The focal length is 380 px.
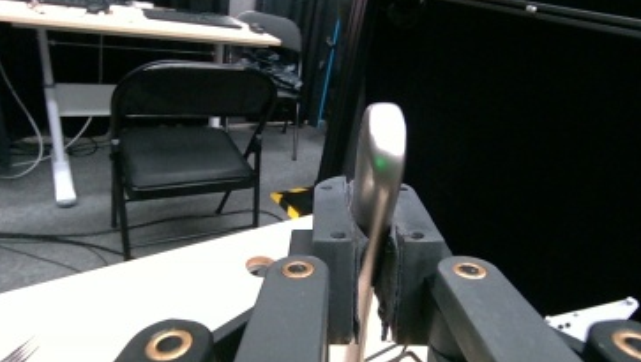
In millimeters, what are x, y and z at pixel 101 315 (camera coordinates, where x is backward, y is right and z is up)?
(-437, -250, -154)

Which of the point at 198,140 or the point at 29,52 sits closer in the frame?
the point at 198,140

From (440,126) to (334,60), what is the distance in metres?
1.229

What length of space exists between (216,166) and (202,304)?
0.810m

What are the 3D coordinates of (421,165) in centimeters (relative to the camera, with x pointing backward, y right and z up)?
(-145.8, 38.5, 6.0)

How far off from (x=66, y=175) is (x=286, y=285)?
201.4 centimetres

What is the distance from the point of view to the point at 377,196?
8.0 centimetres

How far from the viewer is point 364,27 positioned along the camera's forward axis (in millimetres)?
1553

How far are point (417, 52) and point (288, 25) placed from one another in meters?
1.162

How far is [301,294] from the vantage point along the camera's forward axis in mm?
64

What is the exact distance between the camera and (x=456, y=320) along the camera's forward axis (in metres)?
0.063

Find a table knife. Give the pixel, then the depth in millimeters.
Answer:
(375,200), 81 millimeters

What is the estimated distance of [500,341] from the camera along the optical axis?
5.3 cm

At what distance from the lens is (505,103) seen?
3.728 ft

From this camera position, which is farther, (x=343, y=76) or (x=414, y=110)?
(x=343, y=76)

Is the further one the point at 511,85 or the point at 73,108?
the point at 73,108

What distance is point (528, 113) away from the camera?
1.079 metres

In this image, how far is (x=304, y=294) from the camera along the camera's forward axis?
6.4 centimetres
